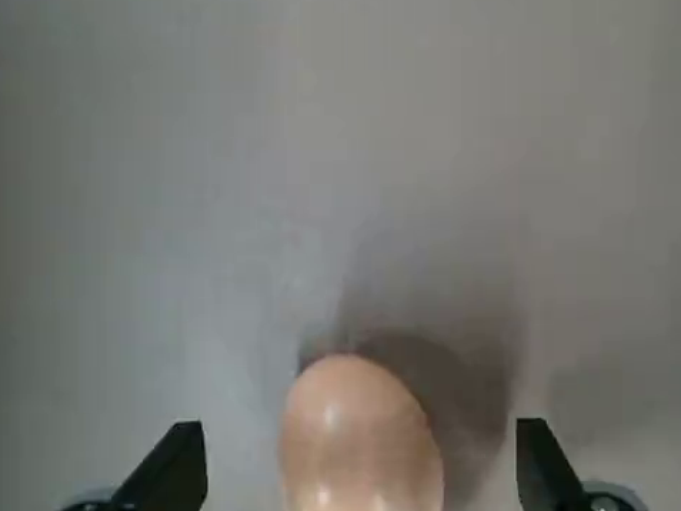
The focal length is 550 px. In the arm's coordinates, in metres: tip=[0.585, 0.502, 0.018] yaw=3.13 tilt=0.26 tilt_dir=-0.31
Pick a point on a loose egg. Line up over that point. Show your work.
Loose egg: at (363, 461)
Spot straight below the gripper: (365, 425)
Error right in the picture ≈ 0.005 m
Error up in the picture ≈ -0.001 m
Picture right, in the arm's axes = (cos(yaw), sin(yaw)) = (cos(3.13), sin(3.13)) = (-1.000, 0.012)
Picture up, in the arm's axes = (-sin(yaw), cos(yaw)) = (-0.012, -1.000)
Move = error right × picture right + error up × picture up = 0.005 × (-1.000, 0.012) + (-0.001) × (-0.012, -1.000) = (-0.005, 0.001) m
New position = tip + move = (0.585, 0.502) + (-0.005, 0.001) = (0.580, 0.503) m
Length of the move = √((-0.005)² + 0.001²) = 0.005 m
Lined up to begin with (within 0.02 m)? 0.005 < 0.02, so yes
